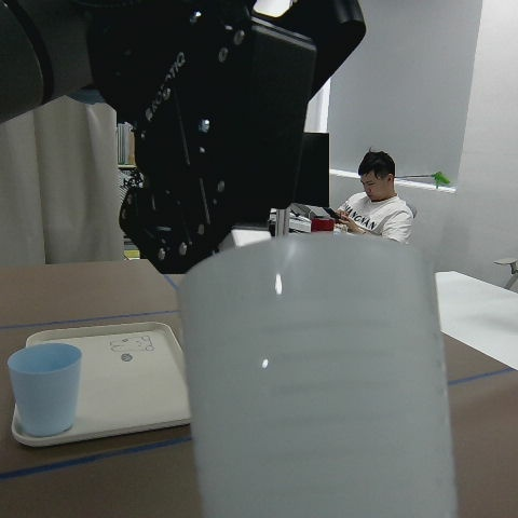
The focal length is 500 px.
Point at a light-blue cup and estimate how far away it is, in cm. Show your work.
Pixel: (49, 401)
Endpoints: (44, 343), (44, 435)
Apparent span = 435 − 343 = 92 px
True span ≈ 10.5 cm
Distance from the camera = focal length × true span / apparent span = 500 × 10.5 / 92 = 57.1 cm
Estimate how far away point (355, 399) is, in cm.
11.2
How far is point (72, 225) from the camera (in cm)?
180.3
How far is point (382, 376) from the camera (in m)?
0.115
